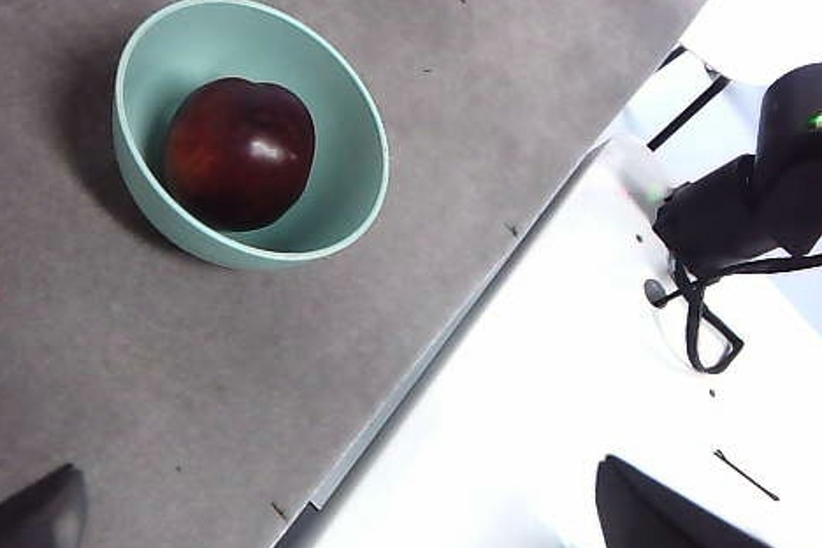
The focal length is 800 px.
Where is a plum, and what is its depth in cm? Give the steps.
Pixel: (237, 151)
Endpoints: (164, 143), (311, 167)
Apparent span = √((311 - 164)² + (167 - 143)²) = 149 px
True span ≈ 6.2 cm
Depth = focal length × true span / apparent span = 800 × 6.2 / 149 = 33.3 cm
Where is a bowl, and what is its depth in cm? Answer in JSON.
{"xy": [146, 64], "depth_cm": 32.7}
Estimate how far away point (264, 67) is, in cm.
36.9
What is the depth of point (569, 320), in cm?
45.6
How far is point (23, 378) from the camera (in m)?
0.297
